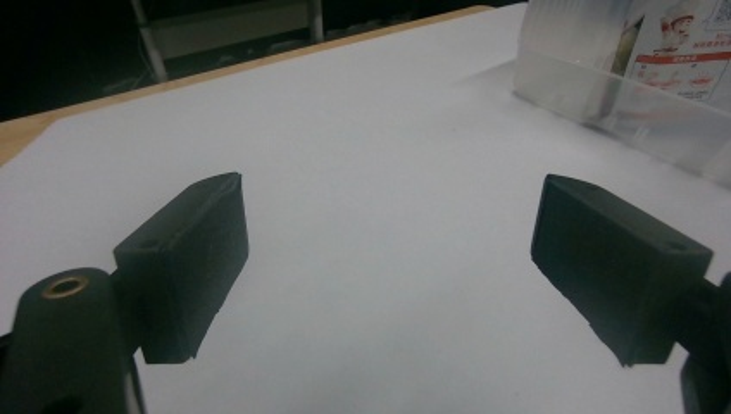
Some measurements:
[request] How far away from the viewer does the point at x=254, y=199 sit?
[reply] 26.2 cm
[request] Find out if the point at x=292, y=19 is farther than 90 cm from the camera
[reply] yep
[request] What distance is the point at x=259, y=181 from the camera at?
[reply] 27.6 cm
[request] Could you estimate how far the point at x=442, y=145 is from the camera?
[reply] 31.6 cm
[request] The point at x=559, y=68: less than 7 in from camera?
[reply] nope
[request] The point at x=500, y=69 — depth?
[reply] 44.1 cm
